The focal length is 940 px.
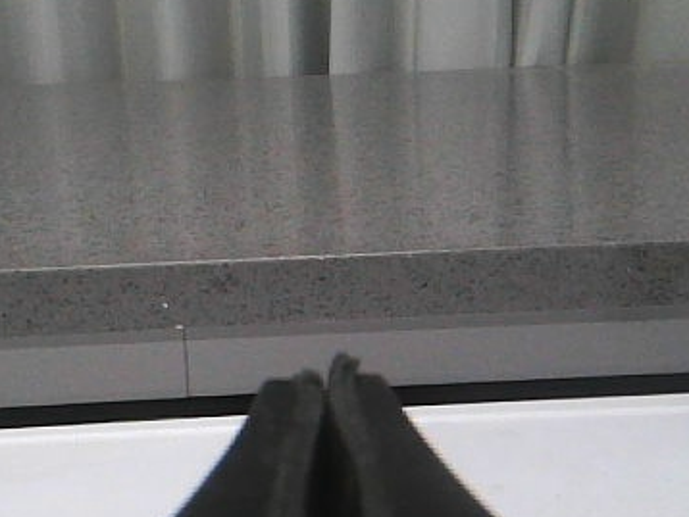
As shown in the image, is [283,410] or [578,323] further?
[578,323]

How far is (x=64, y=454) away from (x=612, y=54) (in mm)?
889

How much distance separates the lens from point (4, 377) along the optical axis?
54.1 centimetres

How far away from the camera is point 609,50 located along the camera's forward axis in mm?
1162

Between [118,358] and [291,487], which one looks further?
[118,358]

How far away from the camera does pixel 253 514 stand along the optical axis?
86mm

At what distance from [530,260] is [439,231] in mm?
57

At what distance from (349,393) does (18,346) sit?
451 millimetres

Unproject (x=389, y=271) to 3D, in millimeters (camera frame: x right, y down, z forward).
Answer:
(25, 7, 519)

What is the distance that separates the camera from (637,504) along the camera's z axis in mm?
459

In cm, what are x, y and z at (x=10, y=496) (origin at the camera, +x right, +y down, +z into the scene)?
(-16.9, 12.0, 48.0)

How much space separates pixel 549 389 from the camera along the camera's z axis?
1.846 feet

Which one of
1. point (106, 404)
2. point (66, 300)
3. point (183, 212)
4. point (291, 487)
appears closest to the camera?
point (291, 487)

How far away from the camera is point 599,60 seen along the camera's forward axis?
45.50 inches

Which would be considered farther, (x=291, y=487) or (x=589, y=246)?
(x=589, y=246)

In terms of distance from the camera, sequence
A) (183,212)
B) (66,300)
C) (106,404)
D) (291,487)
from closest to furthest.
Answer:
(291,487) → (66,300) → (106,404) → (183,212)

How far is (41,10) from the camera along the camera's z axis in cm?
107.7

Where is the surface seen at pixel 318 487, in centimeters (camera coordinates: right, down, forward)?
(-0.3, 2.5, 10.5)

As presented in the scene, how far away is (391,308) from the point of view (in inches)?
20.73

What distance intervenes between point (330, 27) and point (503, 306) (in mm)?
659

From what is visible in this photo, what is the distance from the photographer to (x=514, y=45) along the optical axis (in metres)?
1.13

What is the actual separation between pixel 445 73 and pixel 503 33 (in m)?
0.08

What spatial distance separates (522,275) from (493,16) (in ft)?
2.12
